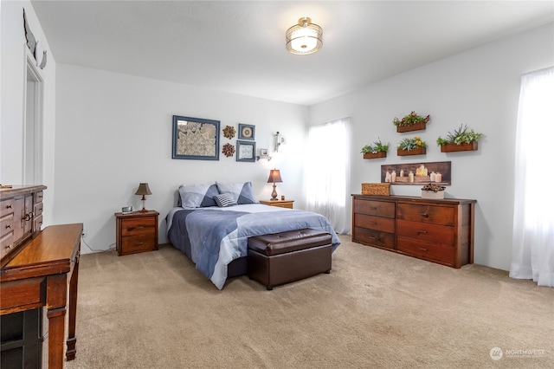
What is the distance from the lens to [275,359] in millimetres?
1680

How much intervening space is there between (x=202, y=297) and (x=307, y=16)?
2.83m

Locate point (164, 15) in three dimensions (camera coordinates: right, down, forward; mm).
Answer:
(-1101, -1649, 2717)

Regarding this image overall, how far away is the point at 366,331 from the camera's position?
6.46ft

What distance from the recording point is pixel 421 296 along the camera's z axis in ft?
8.34

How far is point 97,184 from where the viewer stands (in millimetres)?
4082

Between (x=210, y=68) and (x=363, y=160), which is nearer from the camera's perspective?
(x=210, y=68)

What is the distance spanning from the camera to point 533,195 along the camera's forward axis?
294 centimetres

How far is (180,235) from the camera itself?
153 inches

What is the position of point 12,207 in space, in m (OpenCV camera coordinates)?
(-1.04, 0.09, 1.09)

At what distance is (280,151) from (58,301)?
508 cm

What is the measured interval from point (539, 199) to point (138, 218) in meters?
4.84

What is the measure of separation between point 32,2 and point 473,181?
16.5 feet

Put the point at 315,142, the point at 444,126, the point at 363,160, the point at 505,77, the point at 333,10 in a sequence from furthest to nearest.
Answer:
the point at 315,142 > the point at 363,160 > the point at 444,126 > the point at 505,77 > the point at 333,10

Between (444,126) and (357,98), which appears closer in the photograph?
(444,126)

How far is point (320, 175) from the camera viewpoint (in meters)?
5.81

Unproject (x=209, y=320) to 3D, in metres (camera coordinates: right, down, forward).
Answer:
(-0.52, 1.04, 2.12)

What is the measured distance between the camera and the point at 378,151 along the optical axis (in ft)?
15.1

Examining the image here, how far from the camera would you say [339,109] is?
546 cm

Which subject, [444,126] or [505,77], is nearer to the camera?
[505,77]

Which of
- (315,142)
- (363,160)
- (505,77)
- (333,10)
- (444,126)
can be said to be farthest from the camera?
(315,142)

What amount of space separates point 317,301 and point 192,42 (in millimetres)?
3112

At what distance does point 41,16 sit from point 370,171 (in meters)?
4.71
